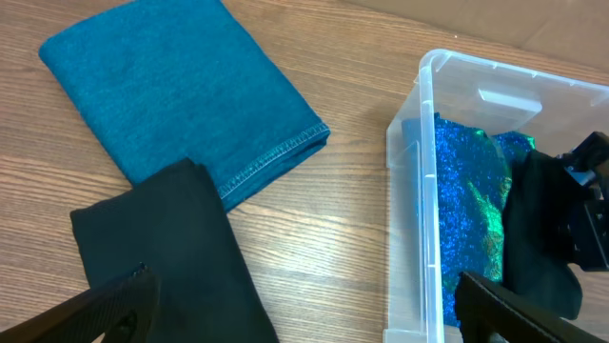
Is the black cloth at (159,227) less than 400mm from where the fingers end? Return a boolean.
True
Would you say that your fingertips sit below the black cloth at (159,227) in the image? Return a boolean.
True
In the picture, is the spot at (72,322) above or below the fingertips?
Below
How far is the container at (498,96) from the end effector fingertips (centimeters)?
40
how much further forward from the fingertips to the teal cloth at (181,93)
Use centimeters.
29
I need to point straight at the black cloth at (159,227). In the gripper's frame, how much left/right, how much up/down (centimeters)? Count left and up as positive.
13, -10
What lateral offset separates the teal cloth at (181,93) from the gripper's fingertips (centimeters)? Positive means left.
15
